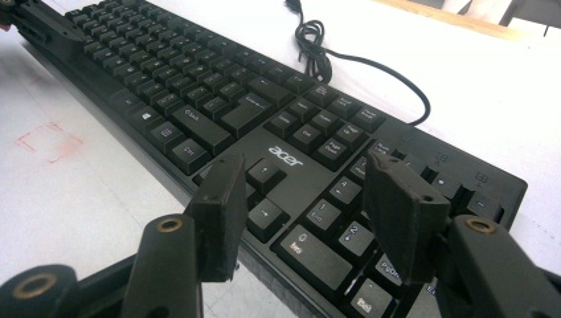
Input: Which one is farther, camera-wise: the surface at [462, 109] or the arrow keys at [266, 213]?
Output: the surface at [462, 109]
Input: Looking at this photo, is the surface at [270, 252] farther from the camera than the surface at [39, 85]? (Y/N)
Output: N
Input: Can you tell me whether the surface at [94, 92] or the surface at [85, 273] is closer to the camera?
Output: the surface at [85, 273]
